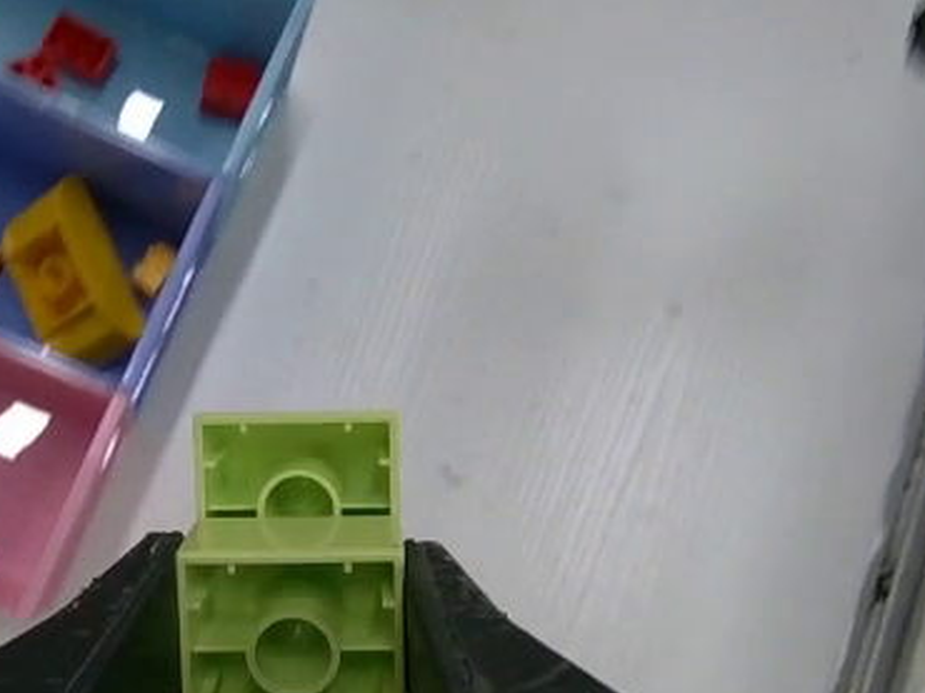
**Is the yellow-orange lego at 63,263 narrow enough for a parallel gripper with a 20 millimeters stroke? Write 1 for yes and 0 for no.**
0

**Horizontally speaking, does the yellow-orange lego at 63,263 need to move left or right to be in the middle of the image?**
right

